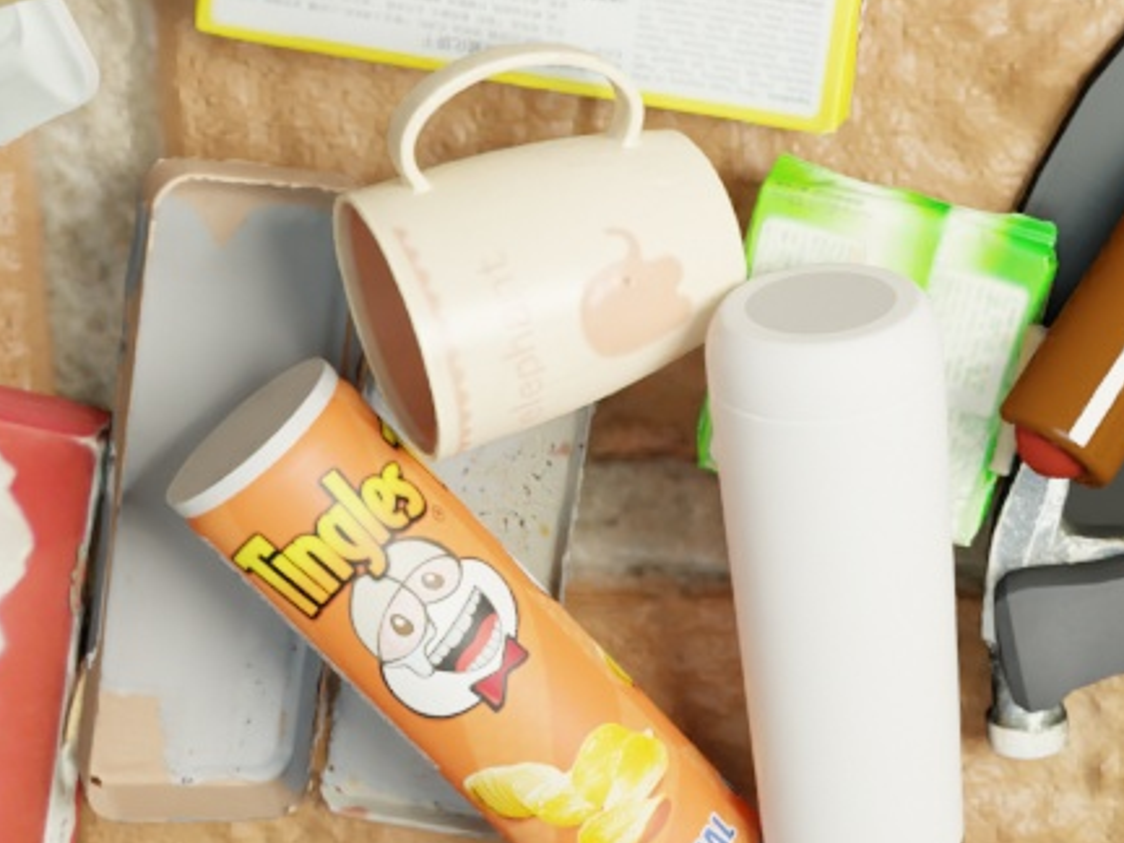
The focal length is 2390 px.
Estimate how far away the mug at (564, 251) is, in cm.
69.9
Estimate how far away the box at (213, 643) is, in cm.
76.8
